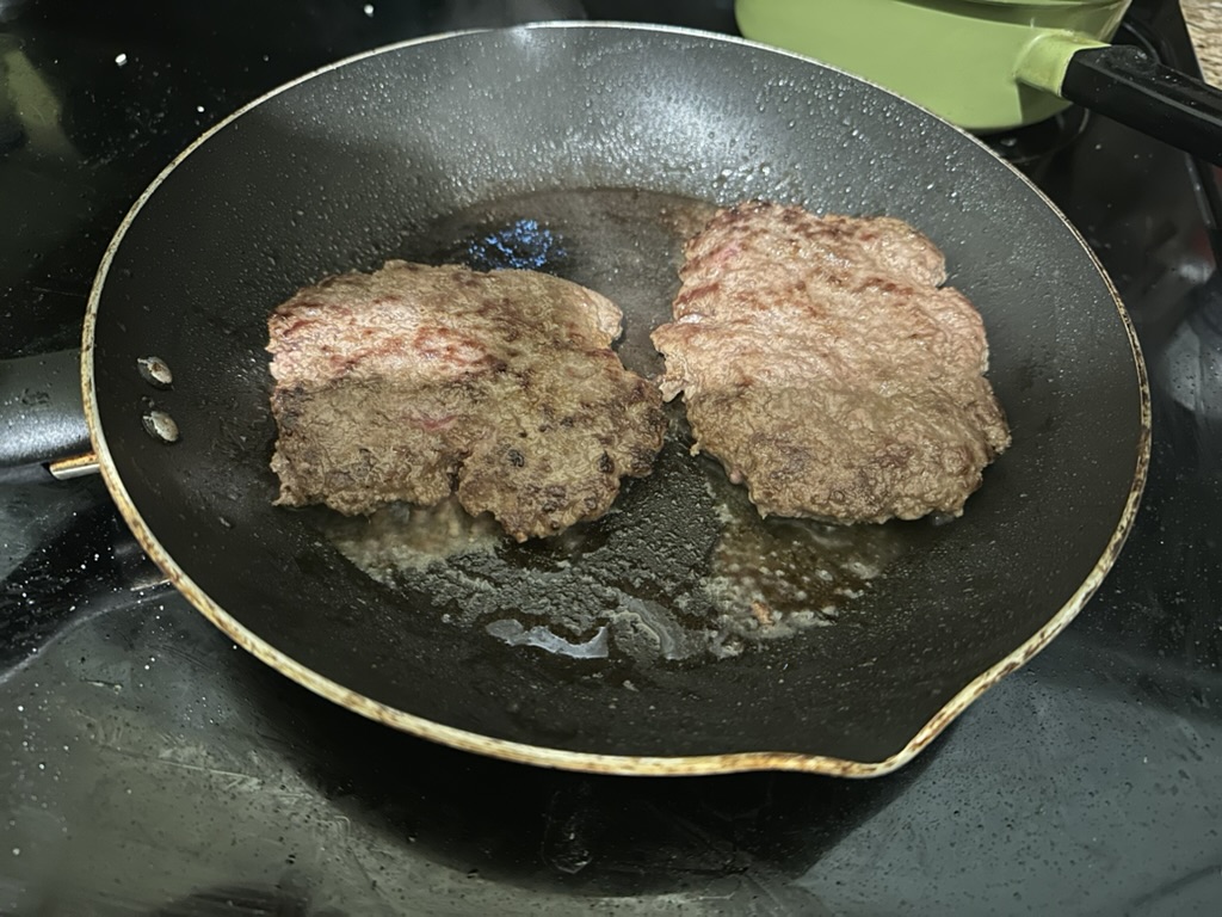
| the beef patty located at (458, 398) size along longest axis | 120 millimeters |
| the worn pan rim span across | 248 millimeters |
